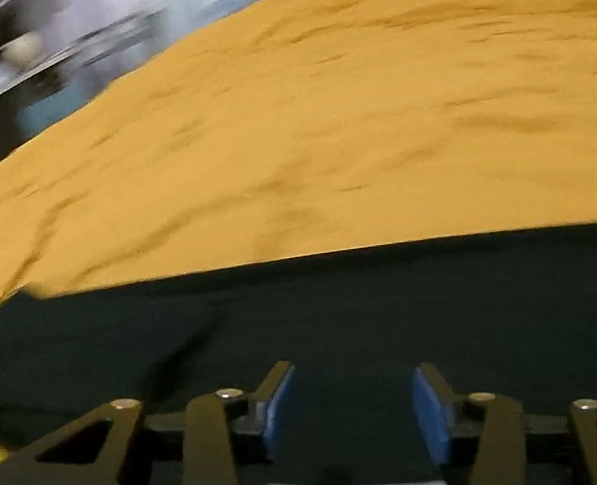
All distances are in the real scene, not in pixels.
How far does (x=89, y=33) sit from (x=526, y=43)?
181.6 centimetres

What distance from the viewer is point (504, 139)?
1.379ft

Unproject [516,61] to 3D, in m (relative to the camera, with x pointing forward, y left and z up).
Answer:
(0.633, -0.319, 0.276)

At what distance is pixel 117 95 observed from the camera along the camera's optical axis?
1096 mm

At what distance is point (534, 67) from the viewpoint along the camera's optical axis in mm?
588

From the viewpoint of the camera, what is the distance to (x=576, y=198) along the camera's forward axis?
312 mm

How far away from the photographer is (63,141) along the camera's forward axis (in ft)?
2.968

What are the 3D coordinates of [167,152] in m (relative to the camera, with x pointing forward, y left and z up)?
(0.676, 0.192, 0.131)

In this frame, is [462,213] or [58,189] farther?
[58,189]

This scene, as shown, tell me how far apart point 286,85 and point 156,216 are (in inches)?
17.19

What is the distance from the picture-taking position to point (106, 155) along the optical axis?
0.785 meters

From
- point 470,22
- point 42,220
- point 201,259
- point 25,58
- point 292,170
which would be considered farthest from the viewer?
point 25,58

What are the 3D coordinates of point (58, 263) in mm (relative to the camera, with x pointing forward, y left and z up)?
(474, 260, -21)

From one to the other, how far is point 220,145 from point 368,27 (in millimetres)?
709

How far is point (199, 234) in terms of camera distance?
42.7 centimetres

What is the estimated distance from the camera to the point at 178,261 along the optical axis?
0.397m

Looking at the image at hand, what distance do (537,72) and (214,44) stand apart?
942 mm

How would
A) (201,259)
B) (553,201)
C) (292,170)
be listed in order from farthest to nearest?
1. (292,170)
2. (201,259)
3. (553,201)

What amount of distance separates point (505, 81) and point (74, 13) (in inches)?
82.78

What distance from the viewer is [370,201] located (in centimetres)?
38.8

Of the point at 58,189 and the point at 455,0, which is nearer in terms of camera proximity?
the point at 58,189

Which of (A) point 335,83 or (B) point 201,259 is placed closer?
(B) point 201,259

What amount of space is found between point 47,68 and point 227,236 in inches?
81.21
